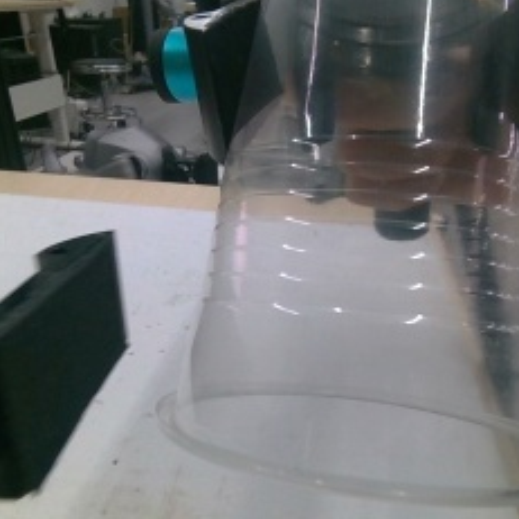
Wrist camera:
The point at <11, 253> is 0.0 centimeters above the table.
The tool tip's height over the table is 15.6 centimeters.
